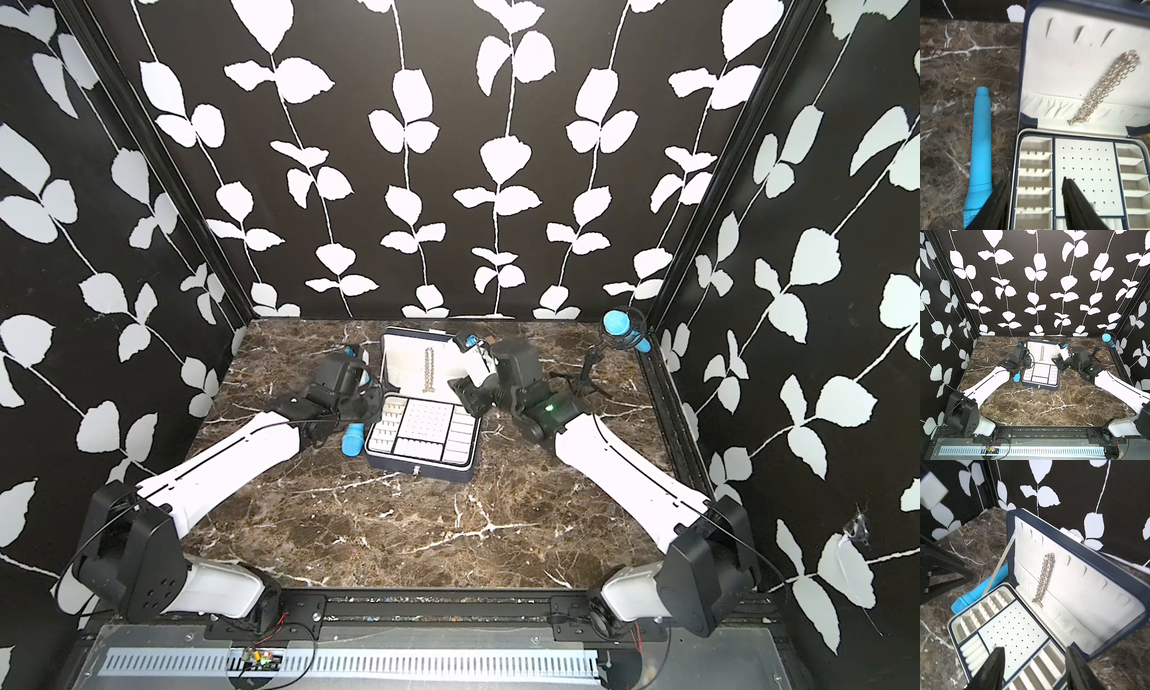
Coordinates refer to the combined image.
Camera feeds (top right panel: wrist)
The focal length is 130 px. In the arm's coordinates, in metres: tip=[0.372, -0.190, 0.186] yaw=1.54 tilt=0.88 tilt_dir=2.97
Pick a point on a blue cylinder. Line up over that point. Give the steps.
Blue cylinder: pixel (980, 149)
Spot straight below the gripper: (1024, 176)
Offset right in the image: about -0.074 m
Offset up in the image: about 0.040 m
Image right, in the arm's axes = (cos(yaw), sin(yaw)) = (cos(1.54), sin(1.54)) = (0.031, 1.000)
Image up, in the arm's axes = (-sin(yaw), cos(yaw)) = (-1.000, 0.031)
Move = offset right * image right + offset up * image up = -0.074 * (0.031, 1.000) + 0.040 * (-1.000, 0.031) = (-0.042, -0.073) m
New position = tip + move = (0.372, -0.190) + (-0.042, -0.073) = (0.330, -0.263) m
Length of the move = sqrt((-0.042)^2 + (-0.073)^2) = 0.084 m
Lined up before moving (within 0.02 m)? 0.084 >= 0.02, so no
